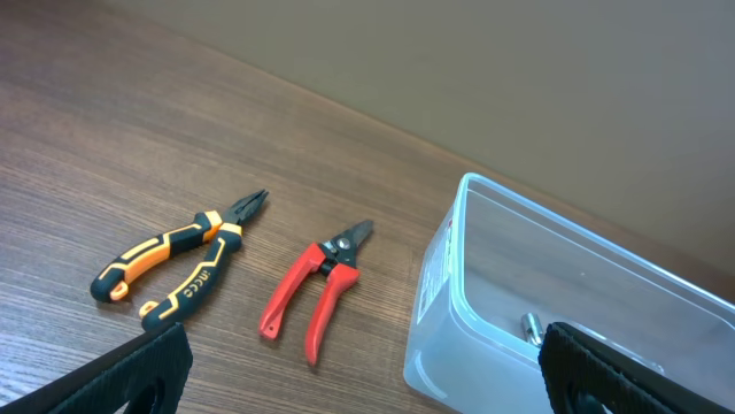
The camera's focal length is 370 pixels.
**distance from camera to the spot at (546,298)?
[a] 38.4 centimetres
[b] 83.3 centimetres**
[a]

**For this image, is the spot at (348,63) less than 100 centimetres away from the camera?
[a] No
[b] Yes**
[b]

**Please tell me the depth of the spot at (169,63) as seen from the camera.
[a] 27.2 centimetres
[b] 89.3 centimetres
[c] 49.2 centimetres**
[c]

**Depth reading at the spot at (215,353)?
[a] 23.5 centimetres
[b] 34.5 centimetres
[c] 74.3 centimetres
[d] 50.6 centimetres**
[a]

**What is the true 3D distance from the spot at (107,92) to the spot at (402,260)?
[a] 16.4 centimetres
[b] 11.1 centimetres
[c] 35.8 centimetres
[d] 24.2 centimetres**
[c]

